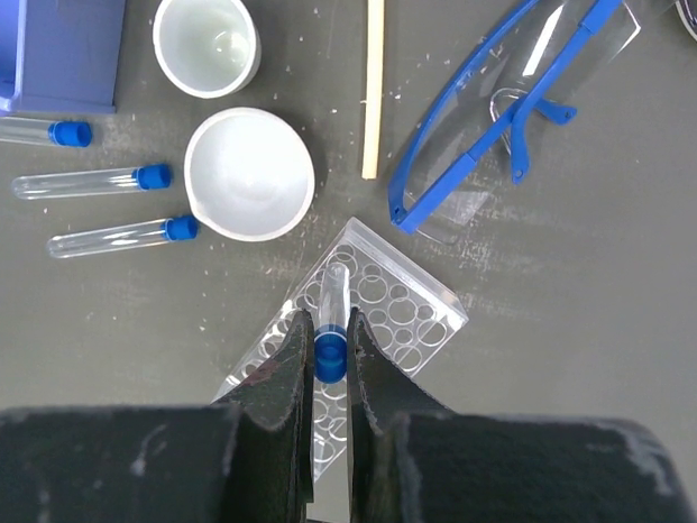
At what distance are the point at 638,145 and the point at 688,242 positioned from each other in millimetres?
63

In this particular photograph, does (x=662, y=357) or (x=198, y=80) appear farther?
(x=662, y=357)

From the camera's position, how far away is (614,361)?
10.21 inches

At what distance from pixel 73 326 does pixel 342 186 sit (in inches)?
7.49

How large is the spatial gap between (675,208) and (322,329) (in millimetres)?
216

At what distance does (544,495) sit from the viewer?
0.031 metres

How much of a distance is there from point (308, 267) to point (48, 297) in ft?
0.535

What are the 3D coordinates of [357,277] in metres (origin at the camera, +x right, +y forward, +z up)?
(0.005, 0.252, -0.009)

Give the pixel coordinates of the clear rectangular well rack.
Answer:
(405,309)

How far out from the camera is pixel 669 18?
8.14 inches

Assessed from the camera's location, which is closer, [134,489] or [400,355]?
[134,489]

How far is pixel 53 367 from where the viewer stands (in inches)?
11.05

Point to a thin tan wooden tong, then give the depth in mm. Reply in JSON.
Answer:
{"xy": [374, 81], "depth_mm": 211}

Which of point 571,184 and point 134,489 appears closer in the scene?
point 134,489

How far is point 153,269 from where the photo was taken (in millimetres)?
258

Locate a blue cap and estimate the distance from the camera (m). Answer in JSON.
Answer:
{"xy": [330, 358], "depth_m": 0.102}

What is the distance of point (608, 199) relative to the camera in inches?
9.16

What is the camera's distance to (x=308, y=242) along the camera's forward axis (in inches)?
9.77

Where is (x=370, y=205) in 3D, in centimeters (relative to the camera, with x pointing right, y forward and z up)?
(1.2, 24.1, 3.0)

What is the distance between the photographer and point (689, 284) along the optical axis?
0.799ft
